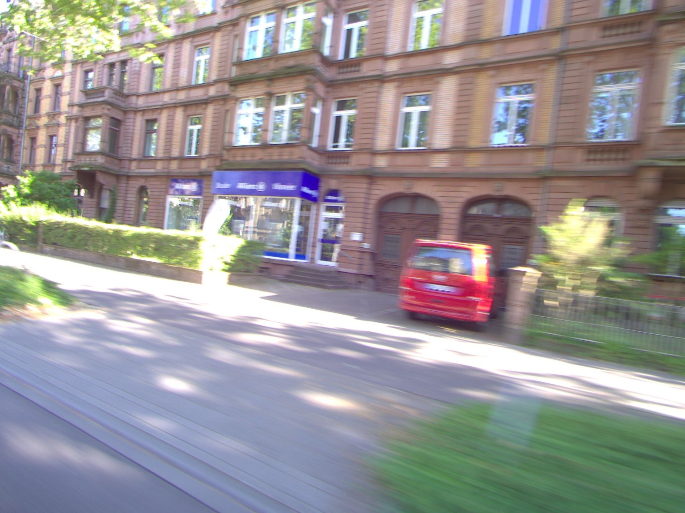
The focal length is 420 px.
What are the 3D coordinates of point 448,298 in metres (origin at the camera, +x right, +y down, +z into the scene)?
(2.35, 0.90, 9.56)

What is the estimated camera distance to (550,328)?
876 centimetres

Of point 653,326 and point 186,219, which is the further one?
point 186,219

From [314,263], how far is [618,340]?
1177 centimetres

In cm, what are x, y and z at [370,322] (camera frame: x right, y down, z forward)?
(64, 144, 954)

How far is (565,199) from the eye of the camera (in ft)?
45.7

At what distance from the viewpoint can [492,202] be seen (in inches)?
738

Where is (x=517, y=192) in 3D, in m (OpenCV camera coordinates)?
(5.93, -2.10, 14.78)

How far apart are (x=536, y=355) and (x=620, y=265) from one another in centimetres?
473

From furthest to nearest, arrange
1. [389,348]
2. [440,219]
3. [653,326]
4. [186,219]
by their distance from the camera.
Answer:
[186,219], [440,219], [653,326], [389,348]

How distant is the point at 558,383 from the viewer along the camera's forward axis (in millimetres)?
6145

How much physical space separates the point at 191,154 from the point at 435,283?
57.4ft

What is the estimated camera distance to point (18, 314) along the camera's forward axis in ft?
20.1

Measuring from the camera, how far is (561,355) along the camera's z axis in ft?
26.7

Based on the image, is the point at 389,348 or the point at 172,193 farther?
the point at 172,193

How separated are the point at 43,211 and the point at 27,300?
47.4 feet

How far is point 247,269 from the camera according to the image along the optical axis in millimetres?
17991

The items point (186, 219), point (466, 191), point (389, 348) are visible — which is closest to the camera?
point (389, 348)

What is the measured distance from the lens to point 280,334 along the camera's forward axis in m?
7.07

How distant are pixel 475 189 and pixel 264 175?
8.44 meters

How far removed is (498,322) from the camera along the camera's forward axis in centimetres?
1194

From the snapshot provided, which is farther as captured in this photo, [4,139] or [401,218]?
[4,139]

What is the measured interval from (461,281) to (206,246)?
778 cm
